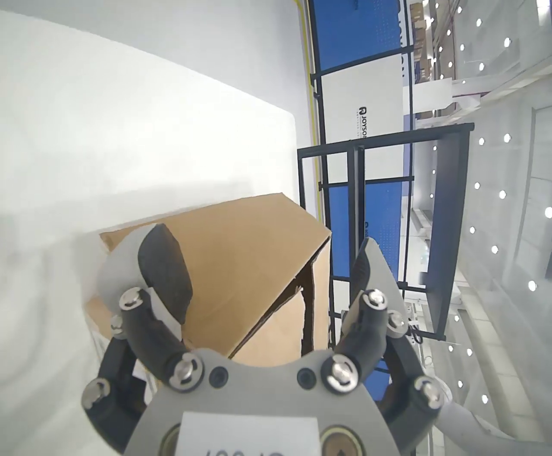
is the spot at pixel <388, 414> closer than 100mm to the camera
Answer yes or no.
yes
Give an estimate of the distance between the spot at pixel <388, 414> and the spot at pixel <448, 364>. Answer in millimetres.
I'd say 6094mm.
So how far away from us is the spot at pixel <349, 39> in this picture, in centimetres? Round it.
Maybe 230cm.
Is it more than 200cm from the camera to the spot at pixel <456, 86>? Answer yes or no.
yes
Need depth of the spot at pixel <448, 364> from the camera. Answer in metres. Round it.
Roughly 3.97m.
